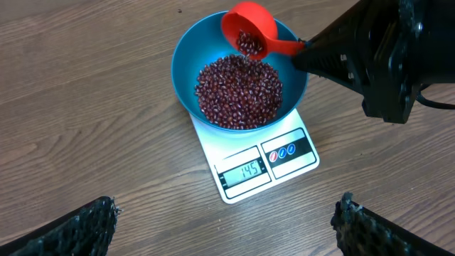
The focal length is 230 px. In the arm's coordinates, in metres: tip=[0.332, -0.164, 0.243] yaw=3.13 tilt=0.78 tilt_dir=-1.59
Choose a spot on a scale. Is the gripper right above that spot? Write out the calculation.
Scale: pixel (258, 158)
Where the gripper would land: (225, 206)
Error right in the image ≈ 0.046 m
Error up in the image ≈ 0.066 m
Image right, in the arm's axes = (cos(yaw), sin(yaw)) = (cos(3.13), sin(3.13)) = (-1.000, 0.012)
Image up, in the arm's axes = (-sin(yaw), cos(yaw)) = (-0.012, -1.000)
Move = error right * image right + error up * image up = 0.046 * (-1.000, 0.012) + 0.066 * (-0.012, -1.000) = (-0.047, -0.065) m
Target = tip + move = (0.332, -0.164) + (-0.047, -0.065) = (0.285, -0.229) m
Length of the move = sqrt((-0.047)^2 + (-0.065)^2) = 0.080 m
Lined up (within 0.02 m)? 0.080 >= 0.02, so no
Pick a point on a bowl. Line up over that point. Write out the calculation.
Bowl: pixel (202, 45)
Where the gripper would land: (225, 206)
Error right in the image ≈ -0.034 m
Error up in the image ≈ 0.215 m
Image right, in the arm's axes = (cos(yaw), sin(yaw)) = (cos(3.13), sin(3.13)) = (-1.000, 0.012)
Image up, in the arm's axes = (-sin(yaw), cos(yaw)) = (-0.012, -1.000)
Move = error right * image right + error up * image up = -0.034 * (-1.000, 0.012) + 0.215 * (-0.012, -1.000) = (0.031, -0.215) m
Target = tip + move = (0.332, -0.164) + (0.031, -0.215) = (0.363, -0.379) m
Length of the move = sqrt(0.031^2 + (-0.215)^2) = 0.217 m
Lined up before moving (within 0.02 m)? 0.217 >= 0.02, so no
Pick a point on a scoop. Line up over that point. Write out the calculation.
Scoop: pixel (249, 18)
Where the gripper would land: (225, 206)
Error right in the image ≈ 0.021 m
Error up in the image ≈ 0.176 m
Image right, in the arm's axes = (cos(yaw), sin(yaw)) = (cos(3.13), sin(3.13)) = (-1.000, 0.012)
Image up, in the arm's axes = (-sin(yaw), cos(yaw)) = (-0.012, -1.000)
Move = error right * image right + error up * image up = 0.021 * (-1.000, 0.012) + 0.176 * (-0.012, -1.000) = (-0.023, -0.176) m
Target = tip + move = (0.332, -0.164) + (-0.023, -0.176) = (0.309, -0.340) m
Length of the move = sqrt((-0.023)^2 + (-0.176)^2) = 0.177 m
Lined up before moving (within 0.02 m)? 0.177 >= 0.02, so no
